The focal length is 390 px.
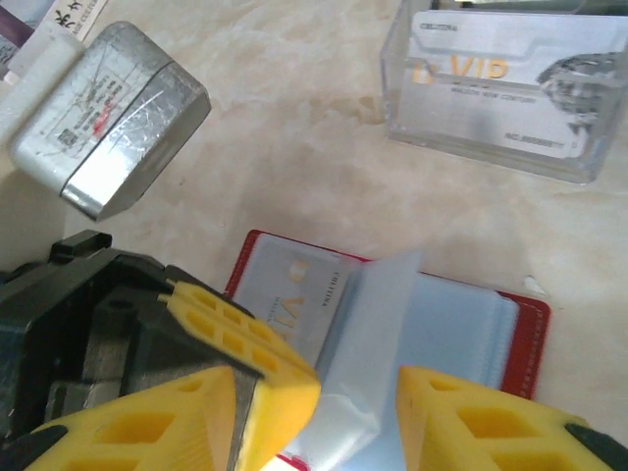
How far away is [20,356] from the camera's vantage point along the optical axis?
0.244ft

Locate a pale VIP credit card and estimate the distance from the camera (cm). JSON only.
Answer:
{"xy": [295, 295], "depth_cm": 20.0}

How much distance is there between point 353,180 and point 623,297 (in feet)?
0.446

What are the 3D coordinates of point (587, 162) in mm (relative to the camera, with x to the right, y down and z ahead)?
(122, -35, 171)

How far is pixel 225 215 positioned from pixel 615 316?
0.210m

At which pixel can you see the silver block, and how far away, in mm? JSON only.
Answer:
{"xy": [119, 118], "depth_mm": 87}

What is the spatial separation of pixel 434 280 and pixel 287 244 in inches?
3.21

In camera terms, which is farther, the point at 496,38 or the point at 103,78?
the point at 496,38

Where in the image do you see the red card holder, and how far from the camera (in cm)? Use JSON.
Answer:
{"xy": [510, 325], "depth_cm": 15.7}

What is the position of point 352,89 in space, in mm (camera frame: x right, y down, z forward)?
(25, -97, 248)

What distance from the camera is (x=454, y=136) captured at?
0.652 feet

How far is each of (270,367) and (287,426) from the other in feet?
0.061

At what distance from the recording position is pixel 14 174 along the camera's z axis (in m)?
0.095

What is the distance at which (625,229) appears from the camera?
160 mm

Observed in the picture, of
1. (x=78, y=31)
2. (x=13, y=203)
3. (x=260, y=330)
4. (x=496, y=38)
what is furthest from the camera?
(x=78, y=31)

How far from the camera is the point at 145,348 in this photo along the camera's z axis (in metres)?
0.098

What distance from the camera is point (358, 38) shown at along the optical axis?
0.263 metres

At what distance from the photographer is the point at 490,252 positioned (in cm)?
17.9

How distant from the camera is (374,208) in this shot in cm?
21.1

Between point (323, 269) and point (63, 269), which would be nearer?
point (63, 269)

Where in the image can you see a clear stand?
(491, 129)
